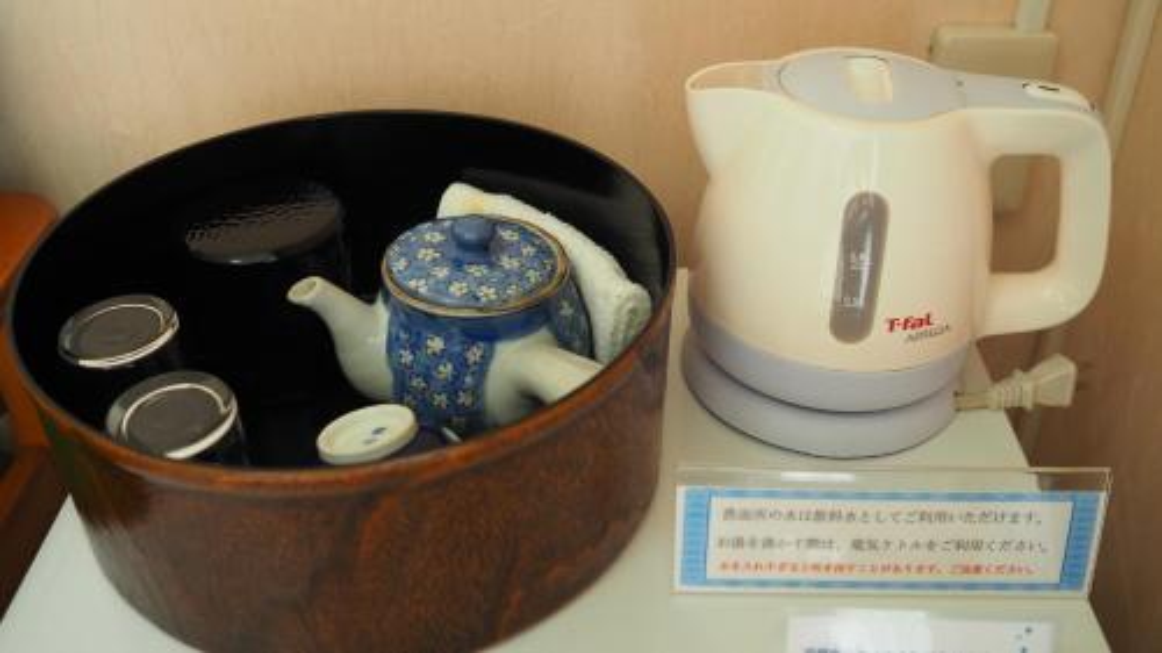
What's the depth to the white folded towel?
[A] 84.5 centimeters
[B] 158.6 centimeters
[C] 45.0 centimeters

[A]

Estimate the camera's range to the electric kettle.
[A] 23.5 centimeters
[B] 78.8 centimeters
[C] 43.0 centimeters

[B]

What's the camera's distance to the blue and white teapot?
[A] 77.6 centimeters
[B] 287.4 centimeters
[C] 149.3 centimeters

[A]

How far off is the black round lid at x=259, y=219 from whoever took this picture?
[A] 316.6 centimeters
[B] 167.1 centimeters
[C] 46.6 centimeters
[D] 88.2 centimeters

[D]

Q: distance between the teapot lid at x=475, y=266 and the white folded towel at x=586, y=266?
[A] 7.4 centimeters
[B] 3.4 centimeters
[C] 11.0 centimeters
[D] 5.1 centimeters

[A]

please estimate depth for the teapot lid at x=475, y=266
[A] 79.5 centimeters
[B] 40.6 centimeters

[A]

How far does point x=405, y=293 lie from the point of view of this shot?
[A] 78.5 centimeters
[B] 161.3 centimeters
[C] 38.2 centimeters
[D] 18.6 centimeters

[A]

Tell me which of point x=1012, y=524 and point x=289, y=33 sits nearer to the lens.
[A] point x=1012, y=524
[B] point x=289, y=33

[A]

